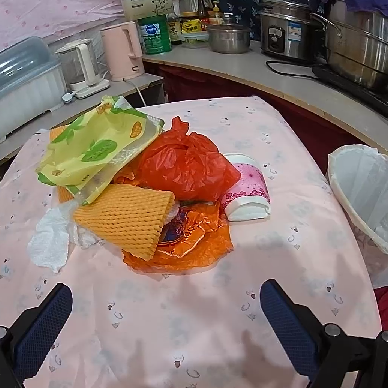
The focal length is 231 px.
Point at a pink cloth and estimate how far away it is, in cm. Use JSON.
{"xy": [163, 346], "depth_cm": 20.7}
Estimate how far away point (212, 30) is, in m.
0.676
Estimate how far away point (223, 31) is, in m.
0.655
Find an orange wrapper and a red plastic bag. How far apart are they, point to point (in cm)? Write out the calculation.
Orange wrapper: pixel (185, 245), depth ≈ 24.0 cm
Red plastic bag: pixel (185, 163), depth ≈ 25.1 cm
Offset in the image plane ≈ 8.9 cm
Depth offset = 25.1 - 24.0 = 1.1 cm
Distance = √(offset in the image plane² + depth offset²) = √(8.9² + 1.1²) = 9.0 cm
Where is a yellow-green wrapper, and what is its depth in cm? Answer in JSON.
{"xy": [96, 147], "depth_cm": 26.9}
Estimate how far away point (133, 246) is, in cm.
22.7
